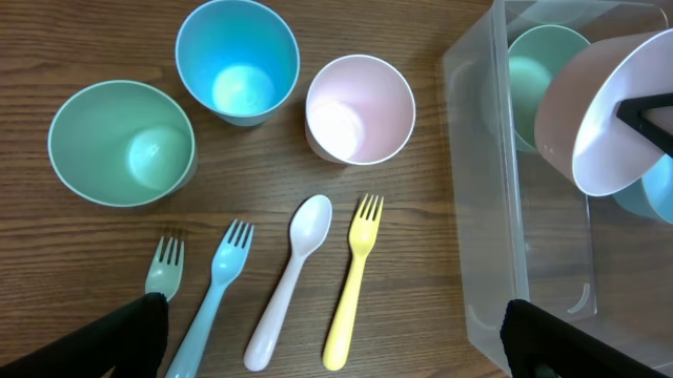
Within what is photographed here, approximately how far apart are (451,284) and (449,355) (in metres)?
0.070

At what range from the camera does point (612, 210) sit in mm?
342

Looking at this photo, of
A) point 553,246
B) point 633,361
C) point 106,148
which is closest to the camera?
point 633,361

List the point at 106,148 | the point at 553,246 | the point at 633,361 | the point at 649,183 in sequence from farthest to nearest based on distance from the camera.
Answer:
the point at 553,246
the point at 649,183
the point at 106,148
the point at 633,361

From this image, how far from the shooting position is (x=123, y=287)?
27.3 centimetres

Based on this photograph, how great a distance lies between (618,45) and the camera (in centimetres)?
23.5

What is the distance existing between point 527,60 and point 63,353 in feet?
1.308

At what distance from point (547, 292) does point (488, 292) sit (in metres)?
0.112

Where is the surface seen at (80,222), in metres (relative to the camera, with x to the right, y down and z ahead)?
(-0.204, 0.025, 0.267)

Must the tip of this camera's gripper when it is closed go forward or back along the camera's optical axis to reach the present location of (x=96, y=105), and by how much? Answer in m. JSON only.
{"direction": "forward", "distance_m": 0.114}

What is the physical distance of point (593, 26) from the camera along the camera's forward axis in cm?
30.6

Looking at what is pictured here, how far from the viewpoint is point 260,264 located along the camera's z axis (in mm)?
297

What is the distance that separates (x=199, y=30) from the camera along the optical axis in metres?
0.225

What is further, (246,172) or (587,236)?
(587,236)

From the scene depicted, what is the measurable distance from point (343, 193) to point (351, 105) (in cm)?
7.9

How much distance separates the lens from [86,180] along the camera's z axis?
0.682ft

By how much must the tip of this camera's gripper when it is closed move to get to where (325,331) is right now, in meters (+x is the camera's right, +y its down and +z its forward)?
(-0.010, 0.094, 0.213)

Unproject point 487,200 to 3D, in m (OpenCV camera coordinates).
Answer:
(0.126, 0.008, 0.286)

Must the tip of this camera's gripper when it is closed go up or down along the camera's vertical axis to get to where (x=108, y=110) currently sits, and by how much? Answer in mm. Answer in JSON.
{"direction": "up", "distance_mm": 86}

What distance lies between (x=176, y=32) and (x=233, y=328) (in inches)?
10.08

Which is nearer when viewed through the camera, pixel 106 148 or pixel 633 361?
pixel 633 361

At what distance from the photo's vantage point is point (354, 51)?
0.319 metres

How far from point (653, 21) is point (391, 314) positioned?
33.7 cm

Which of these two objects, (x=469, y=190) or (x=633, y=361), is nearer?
(x=633, y=361)

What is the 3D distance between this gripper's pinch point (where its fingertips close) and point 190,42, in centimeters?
20.6

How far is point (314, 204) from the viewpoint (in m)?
0.297

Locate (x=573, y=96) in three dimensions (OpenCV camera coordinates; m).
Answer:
(0.170, -0.068, 0.244)
